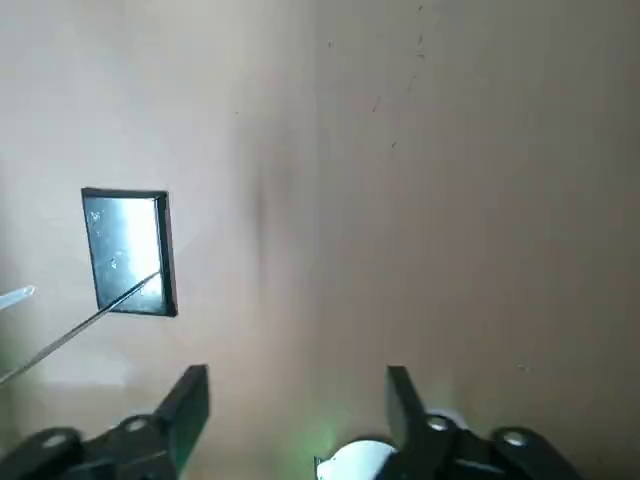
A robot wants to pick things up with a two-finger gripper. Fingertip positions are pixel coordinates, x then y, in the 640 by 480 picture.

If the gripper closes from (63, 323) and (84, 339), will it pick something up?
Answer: Yes

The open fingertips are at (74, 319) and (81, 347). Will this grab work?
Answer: Yes

